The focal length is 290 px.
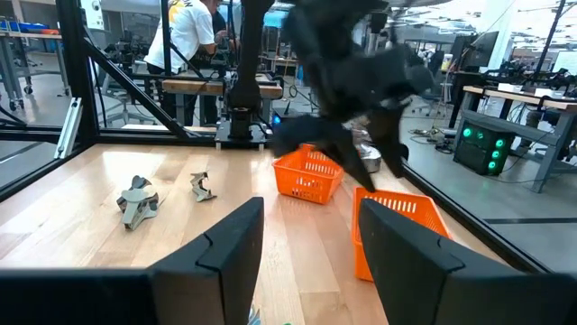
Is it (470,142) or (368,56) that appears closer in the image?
(368,56)

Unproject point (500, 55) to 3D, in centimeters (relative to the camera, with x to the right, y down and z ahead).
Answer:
(240.9, -119.9, 327.1)

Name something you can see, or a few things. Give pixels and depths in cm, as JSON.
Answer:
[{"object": "person", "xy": [195, 32], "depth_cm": 195.2}]

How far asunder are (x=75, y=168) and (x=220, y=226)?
0.625 m

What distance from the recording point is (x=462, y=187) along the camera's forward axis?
2595 mm

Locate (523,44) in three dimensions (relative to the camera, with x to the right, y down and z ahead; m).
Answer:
(2.685, -1.331, 3.298)

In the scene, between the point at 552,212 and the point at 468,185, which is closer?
the point at 552,212

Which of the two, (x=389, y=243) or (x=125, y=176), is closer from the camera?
(x=389, y=243)

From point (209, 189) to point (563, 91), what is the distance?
3.518 meters

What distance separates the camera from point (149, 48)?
2163 mm

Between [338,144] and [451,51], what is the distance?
401.3 cm

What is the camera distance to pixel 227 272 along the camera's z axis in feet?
0.212

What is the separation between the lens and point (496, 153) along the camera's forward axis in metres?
2.842

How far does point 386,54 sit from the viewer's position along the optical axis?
263mm

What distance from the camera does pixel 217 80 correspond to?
77.96 inches

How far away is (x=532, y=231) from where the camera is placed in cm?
200.2

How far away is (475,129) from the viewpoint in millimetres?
2963

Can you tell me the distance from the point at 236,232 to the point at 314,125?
0.211 metres
